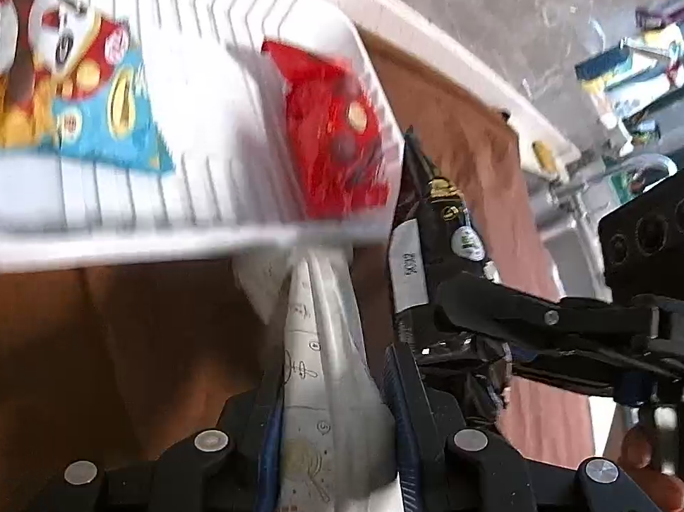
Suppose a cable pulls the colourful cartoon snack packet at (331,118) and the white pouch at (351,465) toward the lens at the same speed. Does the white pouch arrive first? yes
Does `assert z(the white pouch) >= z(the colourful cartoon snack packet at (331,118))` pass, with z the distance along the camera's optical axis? no
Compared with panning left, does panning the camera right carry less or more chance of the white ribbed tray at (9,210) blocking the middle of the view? less
